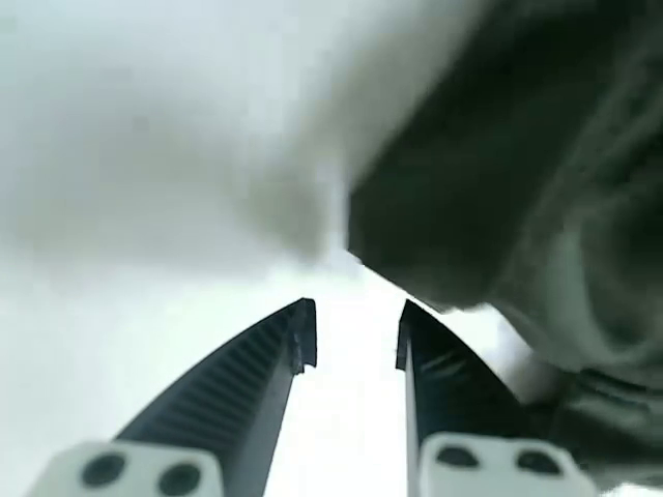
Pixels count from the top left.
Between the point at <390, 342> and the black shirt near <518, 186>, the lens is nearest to the black shirt near <518, 186>.
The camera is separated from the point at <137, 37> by 4.4 in.
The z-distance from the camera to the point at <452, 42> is 4.9 in.
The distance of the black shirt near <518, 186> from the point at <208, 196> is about 3.3 in.
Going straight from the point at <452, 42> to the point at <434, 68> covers 0.3 in.
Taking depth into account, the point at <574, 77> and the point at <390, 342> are 3.9 in apart.
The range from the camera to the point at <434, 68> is 4.9 in.
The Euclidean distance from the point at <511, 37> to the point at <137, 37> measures 3.7 in.
